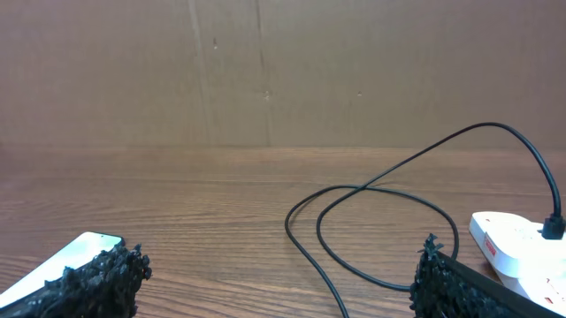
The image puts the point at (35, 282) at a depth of 332 millimetres.
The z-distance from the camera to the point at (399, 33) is 519 millimetres.
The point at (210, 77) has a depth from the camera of 625 millimetres.
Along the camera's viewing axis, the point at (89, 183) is 566 millimetres out.
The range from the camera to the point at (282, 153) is 626 millimetres.
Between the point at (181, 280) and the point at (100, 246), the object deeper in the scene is the point at (100, 246).
